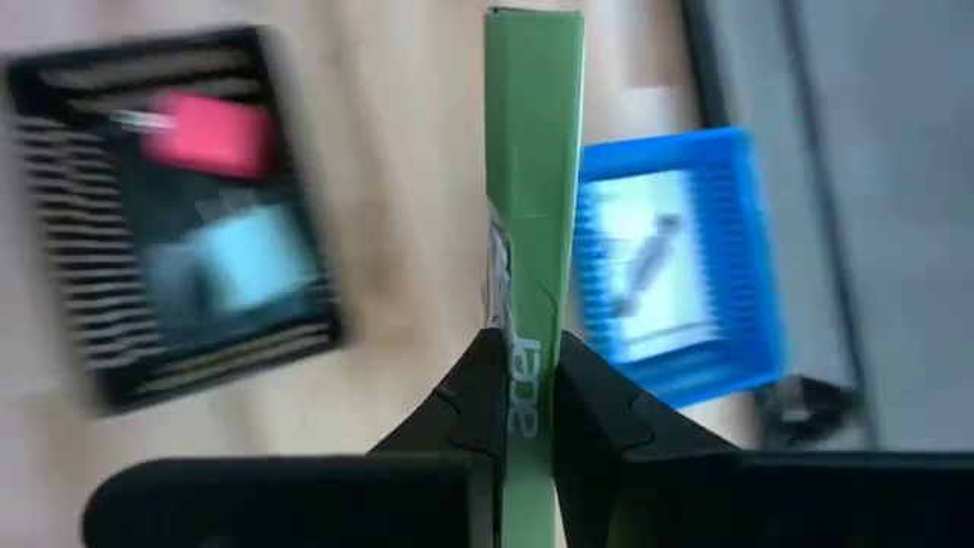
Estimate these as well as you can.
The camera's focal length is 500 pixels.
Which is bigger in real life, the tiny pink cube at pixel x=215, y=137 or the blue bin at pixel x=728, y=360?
the blue bin
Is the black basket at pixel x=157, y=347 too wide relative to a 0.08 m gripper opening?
yes
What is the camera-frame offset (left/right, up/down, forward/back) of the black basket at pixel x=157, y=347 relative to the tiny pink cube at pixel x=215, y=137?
left by 0.040 m, then down by 0.107 m, then forward by 0.017 m
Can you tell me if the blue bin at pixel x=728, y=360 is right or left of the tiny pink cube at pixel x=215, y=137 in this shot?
right
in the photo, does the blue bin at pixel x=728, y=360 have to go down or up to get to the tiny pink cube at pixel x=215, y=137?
up
